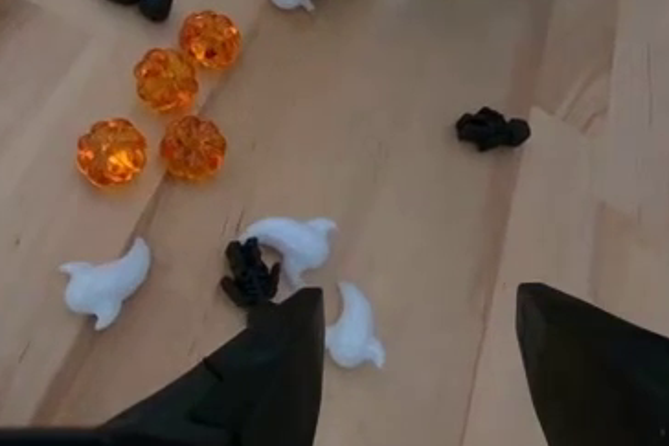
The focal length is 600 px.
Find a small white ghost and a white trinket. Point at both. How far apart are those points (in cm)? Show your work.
Small white ghost: pixel (103, 283), depth ≈ 18.5 cm
White trinket: pixel (353, 342), depth ≈ 21.0 cm
Gap in the image plane ≈ 8.1 cm
Depth gap = 21.0 − 18.5 = 2.5 cm
Straight-line distance = √(gap in the image plane² + depth gap²) = √(8.1² + 2.5²) = 8.5 cm
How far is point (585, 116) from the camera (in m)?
0.314
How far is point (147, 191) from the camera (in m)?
0.210
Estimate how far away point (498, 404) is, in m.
0.232
